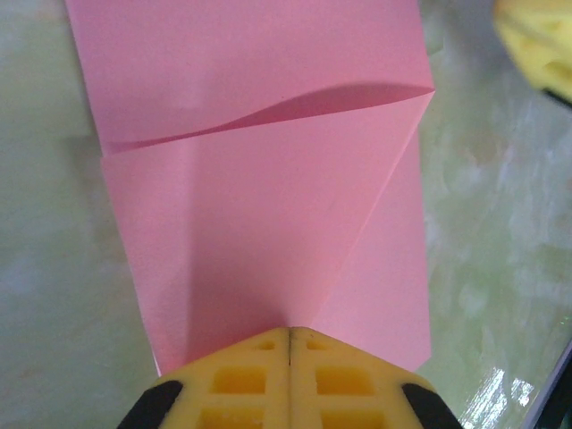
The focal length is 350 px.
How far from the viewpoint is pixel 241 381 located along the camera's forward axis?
0.236ft

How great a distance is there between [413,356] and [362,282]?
0.05m

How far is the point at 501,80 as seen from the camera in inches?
5.99

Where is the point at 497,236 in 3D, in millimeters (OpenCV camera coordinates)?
(100, 10, 164)

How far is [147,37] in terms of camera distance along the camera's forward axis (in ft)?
0.22

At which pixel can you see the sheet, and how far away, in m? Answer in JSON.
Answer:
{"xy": [269, 224], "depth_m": 0.087}

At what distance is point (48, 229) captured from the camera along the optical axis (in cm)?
6.2

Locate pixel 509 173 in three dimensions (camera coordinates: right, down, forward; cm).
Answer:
(10.7, -1.9, 16.6)

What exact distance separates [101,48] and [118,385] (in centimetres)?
6.6

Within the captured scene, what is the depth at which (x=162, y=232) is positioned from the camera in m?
0.07

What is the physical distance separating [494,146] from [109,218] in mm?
157

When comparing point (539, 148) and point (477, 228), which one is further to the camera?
point (539, 148)

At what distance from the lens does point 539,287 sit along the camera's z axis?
203 millimetres

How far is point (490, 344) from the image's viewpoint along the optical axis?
0.565 feet

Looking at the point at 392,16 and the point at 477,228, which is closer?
the point at 392,16

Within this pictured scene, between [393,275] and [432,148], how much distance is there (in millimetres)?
48

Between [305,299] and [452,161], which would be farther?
[452,161]

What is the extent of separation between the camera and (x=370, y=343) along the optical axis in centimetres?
11.8
